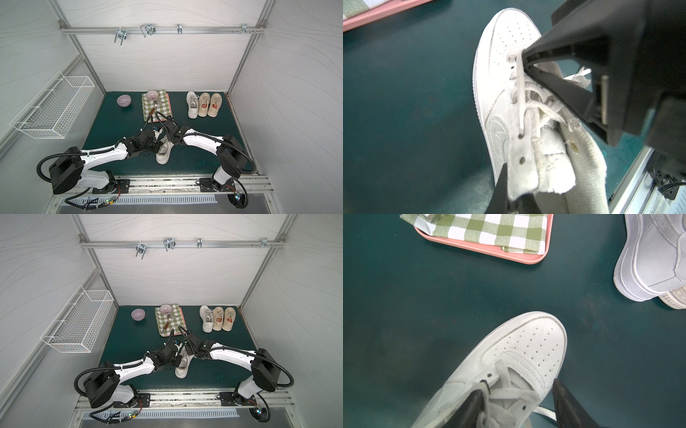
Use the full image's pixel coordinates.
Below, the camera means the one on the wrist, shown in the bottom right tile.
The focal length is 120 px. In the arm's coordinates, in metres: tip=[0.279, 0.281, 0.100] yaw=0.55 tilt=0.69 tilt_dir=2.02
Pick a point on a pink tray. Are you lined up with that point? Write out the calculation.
Pink tray: at (484, 253)
Spot straight below the gripper: (515, 380)
Error right in the picture ≈ -0.051 m
Error up in the picture ≈ 0.180 m
Picture right, in the arm's axes = (cos(yaw), sin(yaw)) = (cos(0.55), sin(0.55)) = (0.853, 0.523)
Picture up, in the arm's axes = (-sin(yaw), cos(yaw)) = (-0.523, 0.853)
Move = error right * picture right + error up * picture up = -0.051 * (0.853, 0.523) + 0.180 * (-0.523, 0.853) = (-0.138, 0.127) m
New position = tip + move = (0.279, 0.281) + (-0.138, 0.127) = (0.141, 0.408) m
Length of the move = sqrt((-0.138)^2 + 0.127^2) = 0.188 m
Lined up (within 0.02 m)? 0.188 >= 0.02, so no
